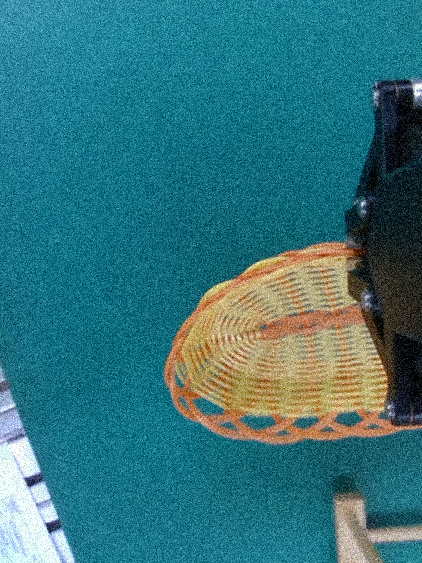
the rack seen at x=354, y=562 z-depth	0.44m.
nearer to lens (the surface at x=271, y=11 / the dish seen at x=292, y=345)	The dish seen at x=292, y=345.
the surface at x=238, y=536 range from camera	0.45m.
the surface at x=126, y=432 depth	0.46m.
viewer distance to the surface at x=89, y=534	0.45m.
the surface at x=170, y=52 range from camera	0.46m.
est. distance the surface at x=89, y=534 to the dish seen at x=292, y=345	0.29m.
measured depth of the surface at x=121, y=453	0.46m.
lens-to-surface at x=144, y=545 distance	0.45m.
